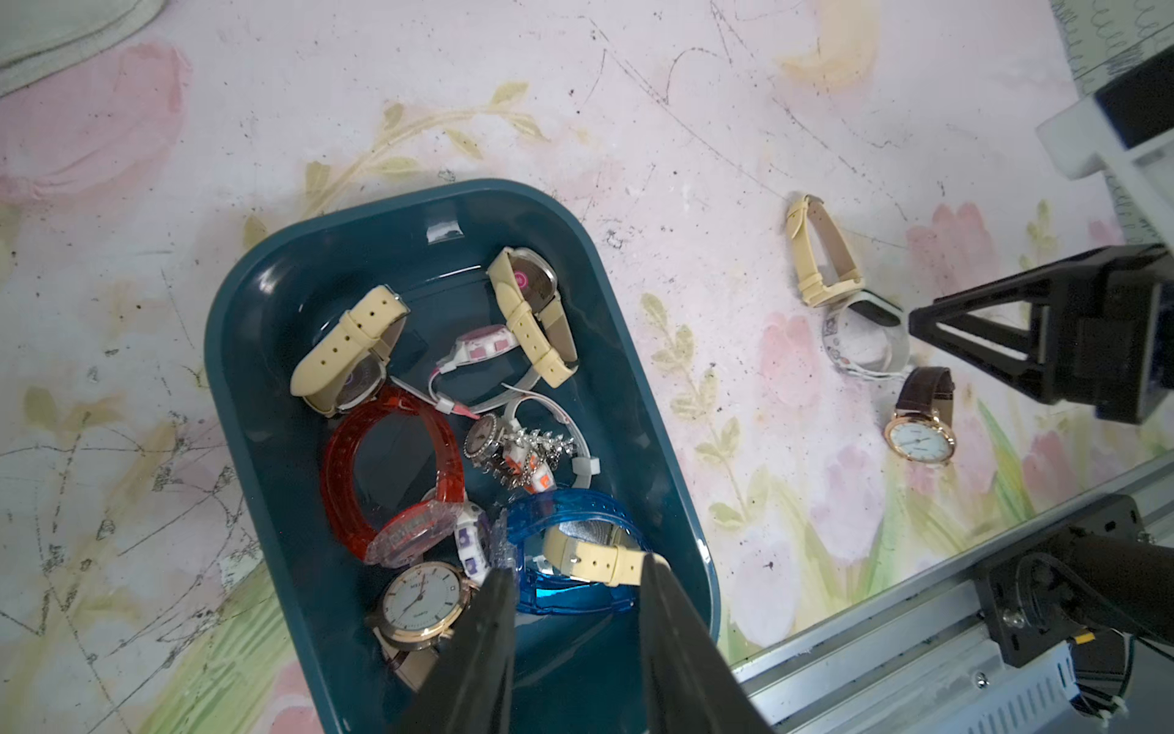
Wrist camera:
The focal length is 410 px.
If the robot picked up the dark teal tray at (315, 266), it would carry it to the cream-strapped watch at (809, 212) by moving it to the right in the frame.
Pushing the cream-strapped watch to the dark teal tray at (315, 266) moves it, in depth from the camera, closer
